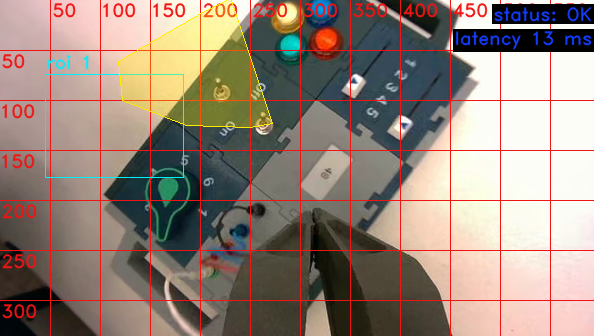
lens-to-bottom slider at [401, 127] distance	25 centimeters.
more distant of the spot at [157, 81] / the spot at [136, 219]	The spot at [157, 81].
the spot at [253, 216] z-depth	27 centimeters.
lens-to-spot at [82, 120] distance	40 centimeters.
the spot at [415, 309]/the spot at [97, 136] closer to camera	The spot at [415, 309].
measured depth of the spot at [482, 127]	35 centimeters.
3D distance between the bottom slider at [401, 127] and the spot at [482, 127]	16 centimeters.
